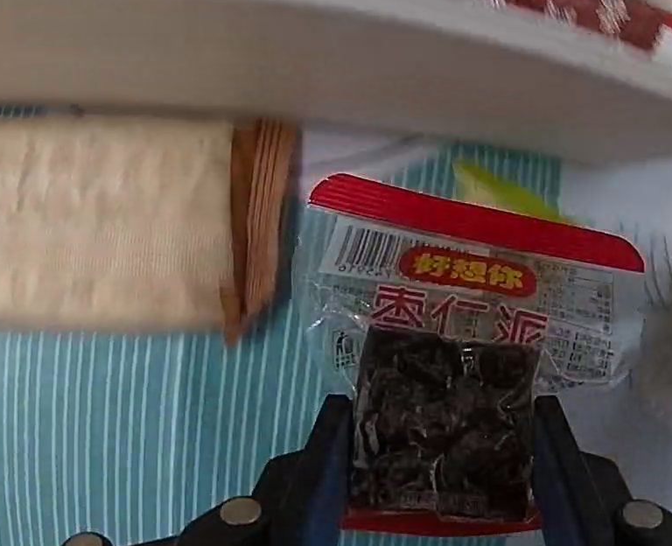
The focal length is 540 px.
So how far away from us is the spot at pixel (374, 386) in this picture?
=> Approximately 11.1 centimeters.
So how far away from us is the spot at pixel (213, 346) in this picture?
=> Approximately 13.8 centimeters.
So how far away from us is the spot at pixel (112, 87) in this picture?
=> Approximately 11.5 centimeters.
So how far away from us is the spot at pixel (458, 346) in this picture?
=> Approximately 11.4 centimeters.
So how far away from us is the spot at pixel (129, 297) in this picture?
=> Approximately 12.5 centimeters.
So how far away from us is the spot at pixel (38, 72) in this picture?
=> Approximately 10.0 centimeters.
